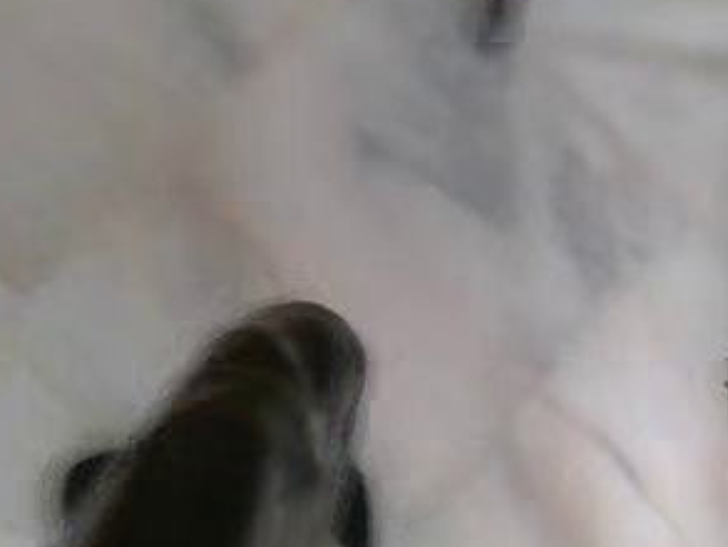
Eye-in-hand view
Measured from the camera, the point at <500, 394> is 65.4 cm away.
Measured from the camera, the point at <726, 150> is 65.4 cm away.
Measured from the camera, the point at <50, 446> is 66.7 cm away.
